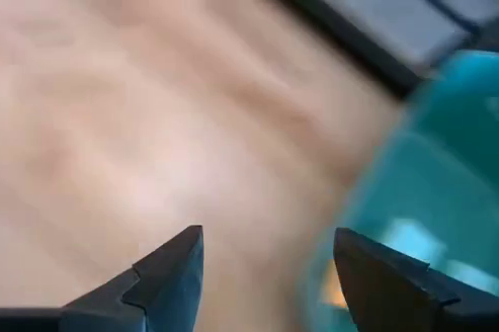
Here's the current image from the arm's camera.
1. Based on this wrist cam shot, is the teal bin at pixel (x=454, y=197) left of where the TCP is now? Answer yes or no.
No.
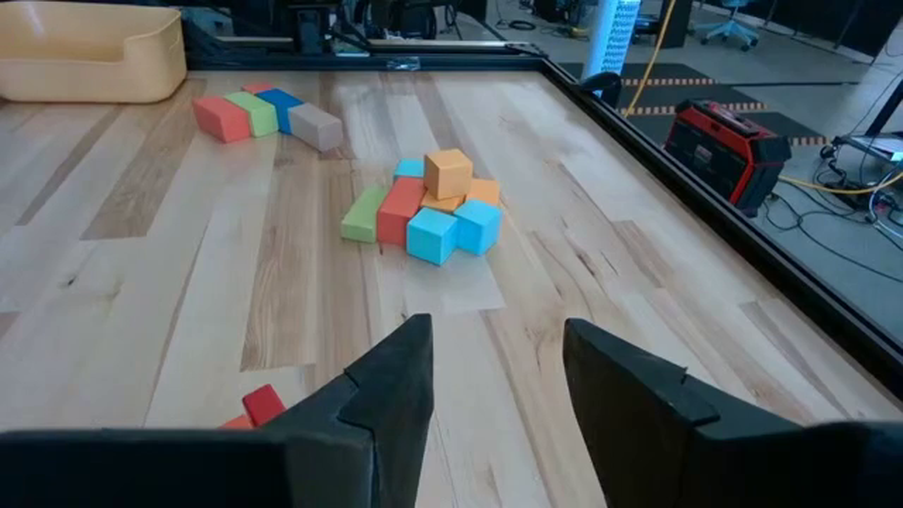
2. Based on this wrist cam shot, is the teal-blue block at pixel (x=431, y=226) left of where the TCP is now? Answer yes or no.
Yes.
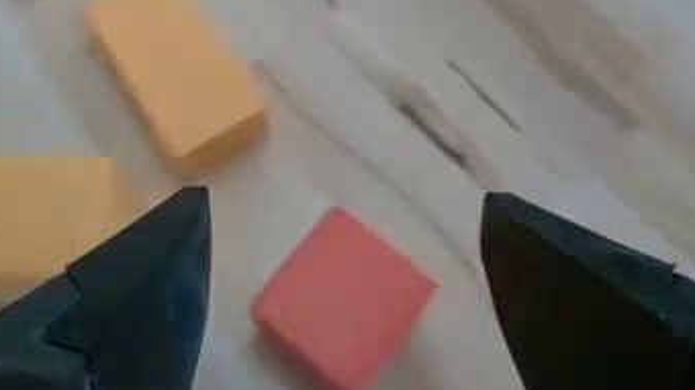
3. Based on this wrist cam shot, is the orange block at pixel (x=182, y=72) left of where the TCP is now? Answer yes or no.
Yes.
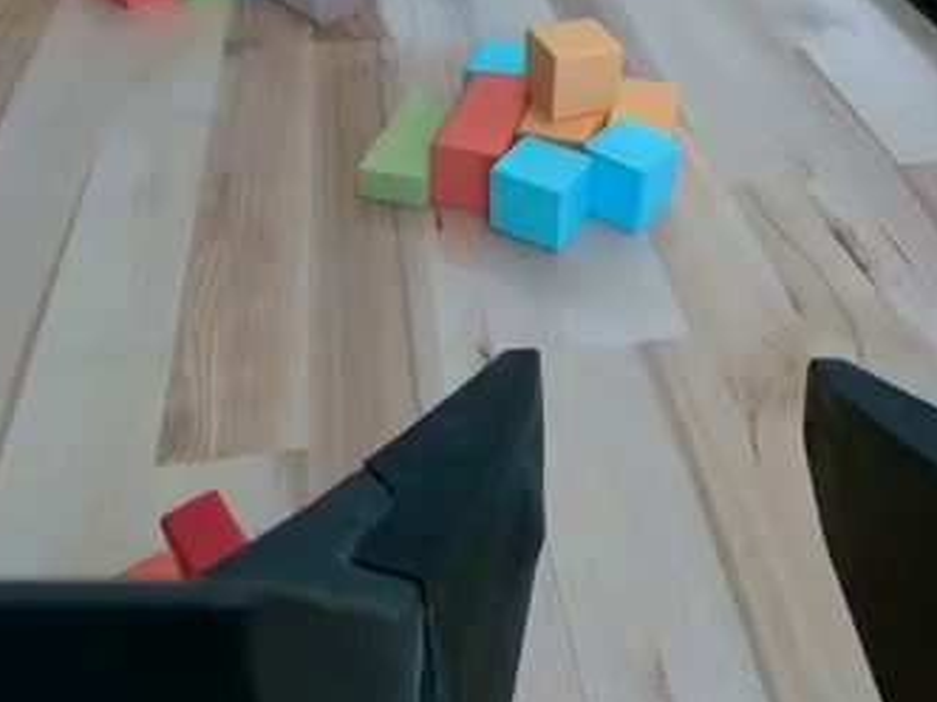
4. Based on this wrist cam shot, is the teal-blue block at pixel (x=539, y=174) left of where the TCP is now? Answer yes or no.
Yes.
